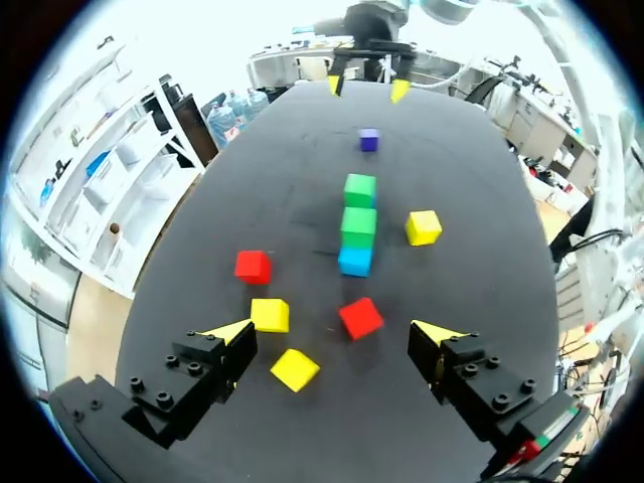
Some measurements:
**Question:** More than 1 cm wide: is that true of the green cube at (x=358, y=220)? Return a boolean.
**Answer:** true

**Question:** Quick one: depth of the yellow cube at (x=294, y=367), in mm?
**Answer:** 166 mm

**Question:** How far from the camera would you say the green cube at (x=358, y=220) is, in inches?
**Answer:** 8.0 in

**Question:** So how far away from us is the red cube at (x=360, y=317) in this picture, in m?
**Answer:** 0.187 m

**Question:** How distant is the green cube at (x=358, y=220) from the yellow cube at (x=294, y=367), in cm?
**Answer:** 15.1 cm

